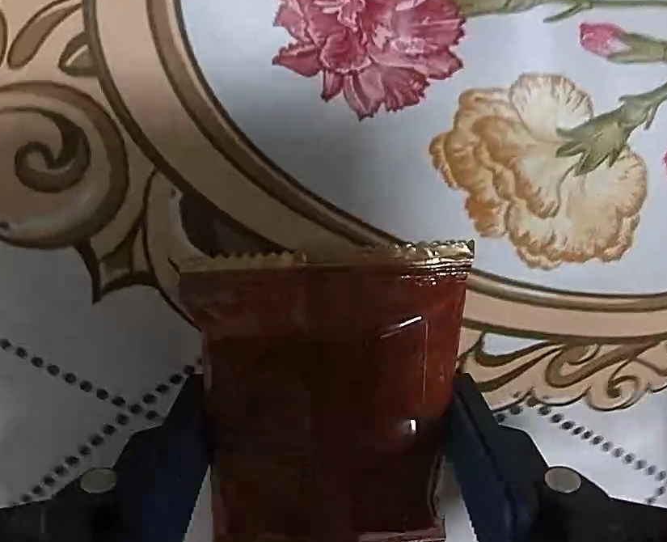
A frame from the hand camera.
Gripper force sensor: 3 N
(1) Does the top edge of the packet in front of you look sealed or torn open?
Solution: Sealed
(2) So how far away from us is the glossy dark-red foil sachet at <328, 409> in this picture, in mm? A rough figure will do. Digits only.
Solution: 104
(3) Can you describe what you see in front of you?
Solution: A glossy dark-red packet with gold crimped edging sits between two dark gripper fingers. Behind it is a white surface printed with pink and yellow-orange flowers, tan scrollwork and rows of dark dots.
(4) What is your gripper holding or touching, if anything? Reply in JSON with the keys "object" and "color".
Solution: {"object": "packet", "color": "dark red"}
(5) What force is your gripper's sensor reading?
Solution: 3 N
